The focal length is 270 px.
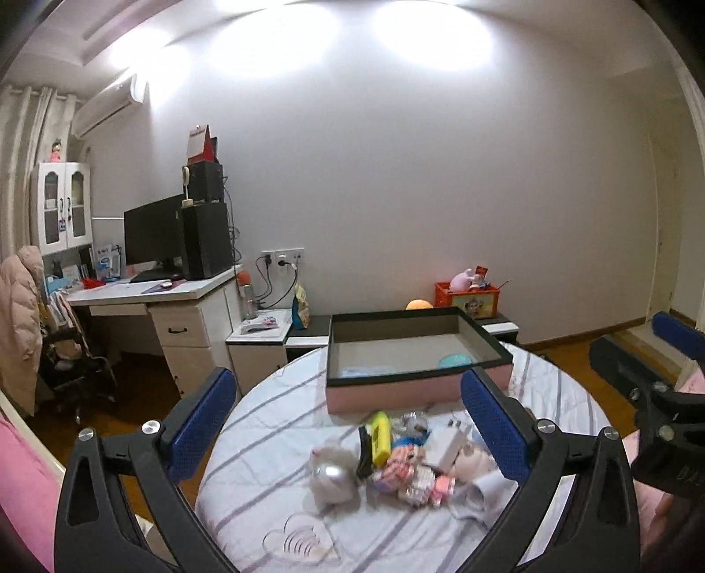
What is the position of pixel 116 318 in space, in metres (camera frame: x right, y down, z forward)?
(-1.919, 0.240, 1.664)

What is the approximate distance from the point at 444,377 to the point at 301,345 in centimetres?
94.6

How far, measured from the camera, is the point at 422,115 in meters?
1.250

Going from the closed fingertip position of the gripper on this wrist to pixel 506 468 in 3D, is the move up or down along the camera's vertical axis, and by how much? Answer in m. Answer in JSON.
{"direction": "down", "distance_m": 0.023}

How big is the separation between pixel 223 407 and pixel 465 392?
0.100 metres

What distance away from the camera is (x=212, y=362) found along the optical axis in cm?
106.8

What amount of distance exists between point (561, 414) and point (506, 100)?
1.809 metres

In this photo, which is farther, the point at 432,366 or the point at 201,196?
the point at 201,196

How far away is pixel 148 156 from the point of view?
1311 millimetres

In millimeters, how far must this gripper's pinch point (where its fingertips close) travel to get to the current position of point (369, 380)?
224

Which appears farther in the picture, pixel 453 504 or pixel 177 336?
pixel 177 336

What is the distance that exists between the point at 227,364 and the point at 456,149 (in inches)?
65.63

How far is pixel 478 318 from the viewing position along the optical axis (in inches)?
52.40

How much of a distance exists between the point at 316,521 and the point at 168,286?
1216 mm

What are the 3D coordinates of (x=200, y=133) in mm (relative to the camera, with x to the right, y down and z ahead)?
(-739, -795, 1068)

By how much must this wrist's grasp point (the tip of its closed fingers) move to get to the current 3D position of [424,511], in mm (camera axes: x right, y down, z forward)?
(75, 176, 56)

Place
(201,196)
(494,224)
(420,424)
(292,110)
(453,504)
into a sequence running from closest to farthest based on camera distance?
1. (453,504)
2. (420,424)
3. (201,196)
4. (292,110)
5. (494,224)

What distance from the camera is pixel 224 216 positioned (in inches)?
51.55

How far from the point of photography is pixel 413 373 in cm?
33.7

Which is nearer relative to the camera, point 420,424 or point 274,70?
point 420,424

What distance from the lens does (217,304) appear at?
115.8 cm

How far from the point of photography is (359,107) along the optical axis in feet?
4.086

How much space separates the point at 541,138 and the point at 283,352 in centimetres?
204.3

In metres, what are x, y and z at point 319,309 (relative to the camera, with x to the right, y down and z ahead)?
(-0.152, 0.109, 1.558)

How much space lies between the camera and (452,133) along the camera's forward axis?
1.273 metres

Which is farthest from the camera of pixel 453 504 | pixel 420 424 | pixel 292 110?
pixel 292 110

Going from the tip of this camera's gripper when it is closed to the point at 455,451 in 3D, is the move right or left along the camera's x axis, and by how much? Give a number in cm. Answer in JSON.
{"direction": "right", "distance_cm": 11.5}
